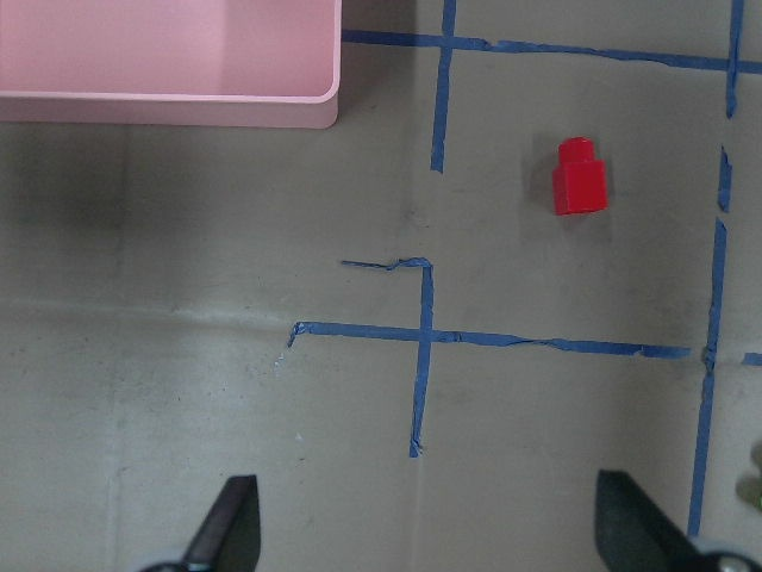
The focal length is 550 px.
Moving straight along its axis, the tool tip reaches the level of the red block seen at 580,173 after 276 millimetres.
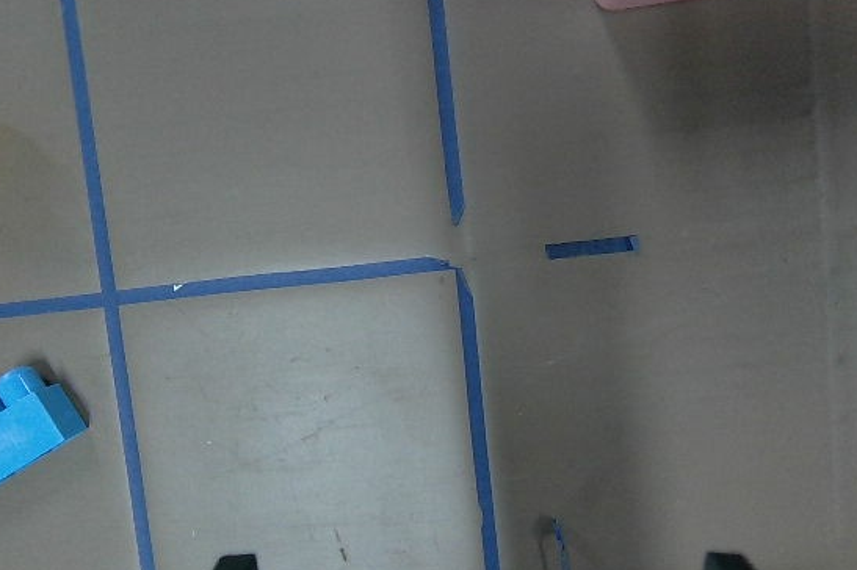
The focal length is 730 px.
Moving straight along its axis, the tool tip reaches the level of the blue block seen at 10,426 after 304 millimetres.
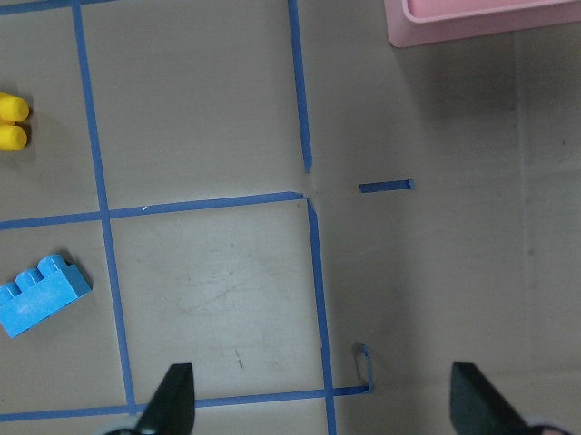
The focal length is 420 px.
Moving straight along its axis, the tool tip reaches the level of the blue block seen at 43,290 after 301 millimetres.
